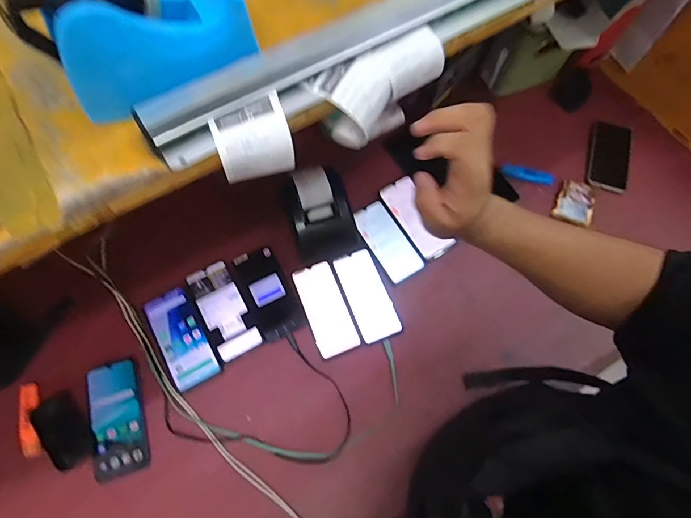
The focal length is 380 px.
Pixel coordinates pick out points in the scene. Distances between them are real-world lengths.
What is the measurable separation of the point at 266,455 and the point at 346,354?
19.7cm

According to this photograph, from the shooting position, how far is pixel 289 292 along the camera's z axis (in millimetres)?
680

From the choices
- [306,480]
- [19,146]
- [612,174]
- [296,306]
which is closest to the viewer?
[19,146]

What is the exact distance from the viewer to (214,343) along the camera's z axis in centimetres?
64.6

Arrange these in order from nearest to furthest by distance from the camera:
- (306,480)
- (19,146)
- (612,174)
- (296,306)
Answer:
(19,146)
(306,480)
(296,306)
(612,174)

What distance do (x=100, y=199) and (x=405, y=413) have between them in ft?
1.733

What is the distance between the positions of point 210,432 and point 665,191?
3.566 feet

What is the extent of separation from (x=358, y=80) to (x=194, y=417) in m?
0.556

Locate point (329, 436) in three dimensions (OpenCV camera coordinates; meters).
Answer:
(-0.025, 0.283, 0.611)

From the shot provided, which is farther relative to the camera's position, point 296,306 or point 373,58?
point 296,306

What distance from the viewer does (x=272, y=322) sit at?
66.3 centimetres

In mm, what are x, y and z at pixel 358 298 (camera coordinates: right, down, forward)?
(23, 70, 685)

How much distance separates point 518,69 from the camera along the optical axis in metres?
0.808

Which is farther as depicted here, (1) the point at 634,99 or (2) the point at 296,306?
(1) the point at 634,99

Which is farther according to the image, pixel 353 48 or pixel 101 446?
pixel 101 446

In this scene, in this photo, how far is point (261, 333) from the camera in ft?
2.152

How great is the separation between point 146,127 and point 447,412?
57.5 cm

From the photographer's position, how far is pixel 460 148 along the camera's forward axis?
304 mm

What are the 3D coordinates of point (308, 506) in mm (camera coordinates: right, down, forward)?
(-54, 369, 571)

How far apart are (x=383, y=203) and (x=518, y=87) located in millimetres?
412

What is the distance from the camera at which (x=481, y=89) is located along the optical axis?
85.2cm

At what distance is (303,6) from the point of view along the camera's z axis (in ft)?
1.090

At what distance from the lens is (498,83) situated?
2.774ft
